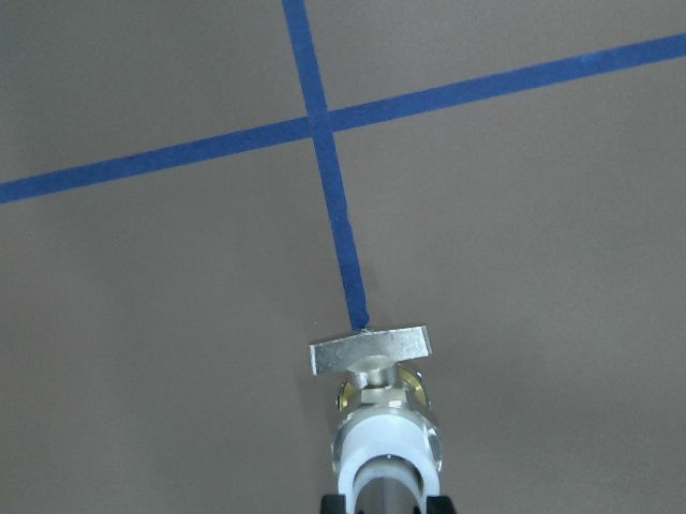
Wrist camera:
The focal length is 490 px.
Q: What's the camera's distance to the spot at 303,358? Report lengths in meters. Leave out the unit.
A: 0.255
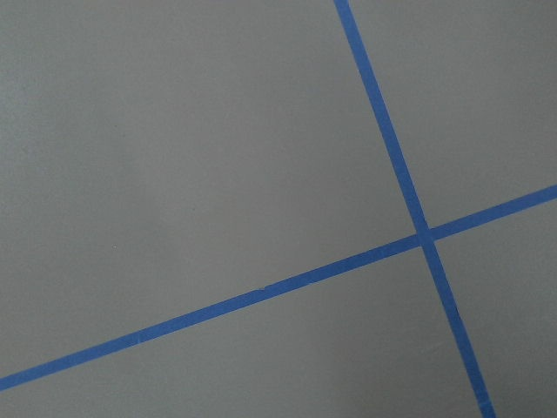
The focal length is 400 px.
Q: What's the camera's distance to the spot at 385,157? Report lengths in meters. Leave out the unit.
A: 0.319
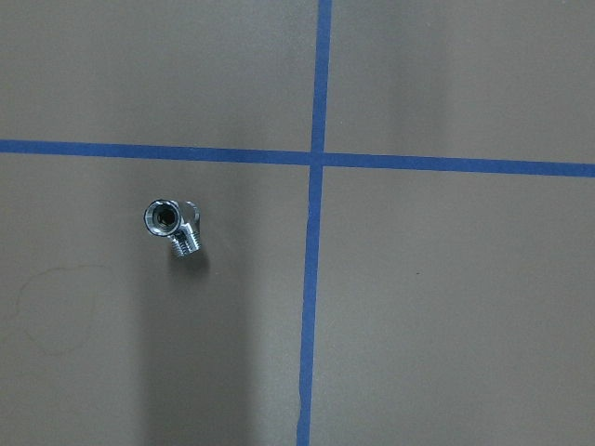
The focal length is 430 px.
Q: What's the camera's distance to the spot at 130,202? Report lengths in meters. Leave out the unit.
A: 0.331
